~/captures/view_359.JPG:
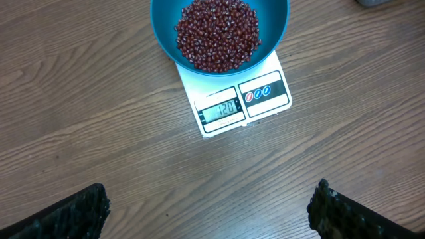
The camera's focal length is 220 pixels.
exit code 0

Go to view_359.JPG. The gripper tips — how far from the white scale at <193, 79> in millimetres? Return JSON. {"value_mm": 263}
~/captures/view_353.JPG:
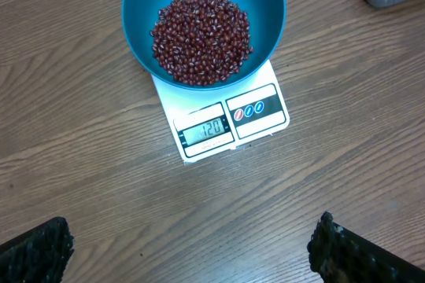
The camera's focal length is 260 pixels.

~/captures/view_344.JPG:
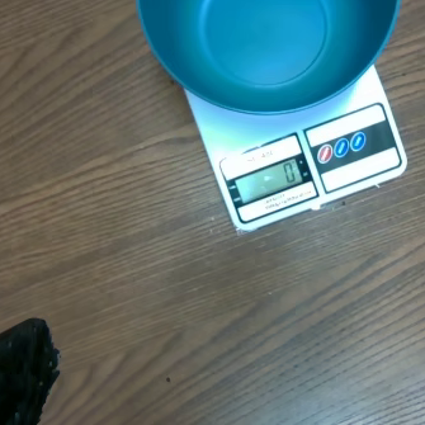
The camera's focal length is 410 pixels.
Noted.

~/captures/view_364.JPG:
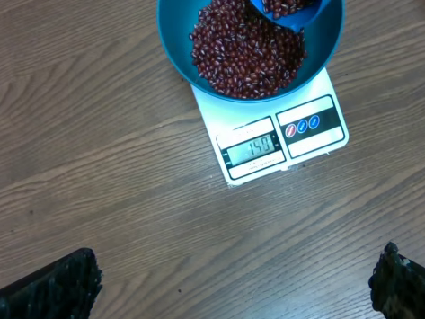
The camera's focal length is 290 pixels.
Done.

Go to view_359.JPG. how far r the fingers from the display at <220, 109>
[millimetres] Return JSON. {"value_mm": 249}
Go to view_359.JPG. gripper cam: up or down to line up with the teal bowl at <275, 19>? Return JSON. {"value": "up"}
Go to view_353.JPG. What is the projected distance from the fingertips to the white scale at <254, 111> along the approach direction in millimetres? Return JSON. {"value_mm": 251}
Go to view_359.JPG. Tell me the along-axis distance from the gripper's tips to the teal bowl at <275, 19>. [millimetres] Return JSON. {"value_mm": 246}
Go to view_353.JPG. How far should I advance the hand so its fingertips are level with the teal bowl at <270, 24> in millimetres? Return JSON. {"value_mm": 244}
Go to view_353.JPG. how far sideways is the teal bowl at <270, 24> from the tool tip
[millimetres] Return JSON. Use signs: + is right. {"right_mm": 84}
